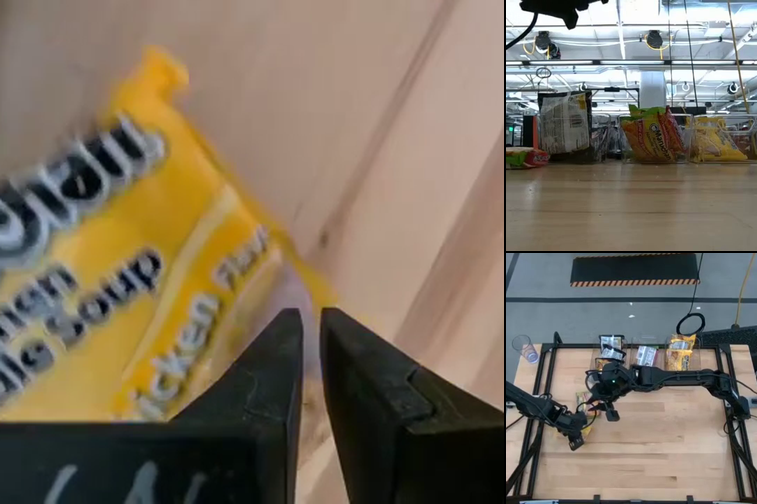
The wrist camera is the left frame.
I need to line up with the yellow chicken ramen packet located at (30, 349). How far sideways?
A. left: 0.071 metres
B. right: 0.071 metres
A.
